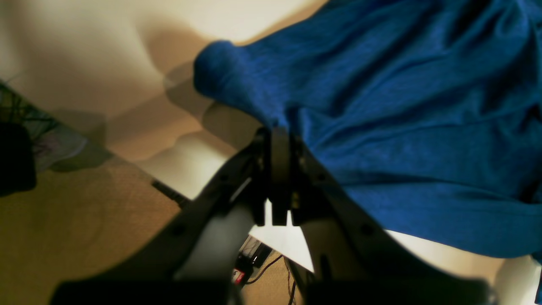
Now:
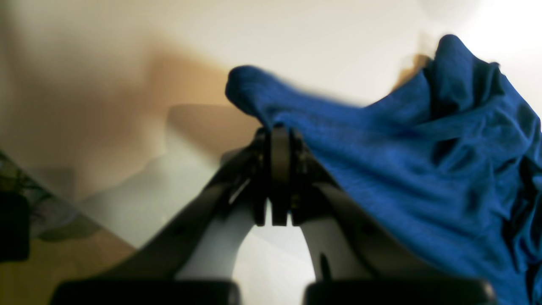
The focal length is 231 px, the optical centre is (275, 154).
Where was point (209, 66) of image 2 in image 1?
out of view
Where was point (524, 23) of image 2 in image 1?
out of view
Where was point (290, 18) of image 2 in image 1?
out of view
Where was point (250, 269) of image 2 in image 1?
hidden
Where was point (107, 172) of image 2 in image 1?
[50, 46]
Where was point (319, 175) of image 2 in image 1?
on the gripper
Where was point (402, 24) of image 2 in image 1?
out of view
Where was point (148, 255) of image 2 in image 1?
on the gripper
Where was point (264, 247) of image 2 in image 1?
hidden
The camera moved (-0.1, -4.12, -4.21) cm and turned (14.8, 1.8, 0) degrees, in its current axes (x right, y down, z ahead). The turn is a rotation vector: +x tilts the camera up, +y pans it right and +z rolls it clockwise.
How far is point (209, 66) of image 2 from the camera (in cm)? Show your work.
Match in image 1: out of view, so can't triangulate
Estimated depth ≈ 20.5 cm
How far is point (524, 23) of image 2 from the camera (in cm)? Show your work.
Match in image 1: out of view, so can't triangulate
Estimated depth ≈ 29.7 cm
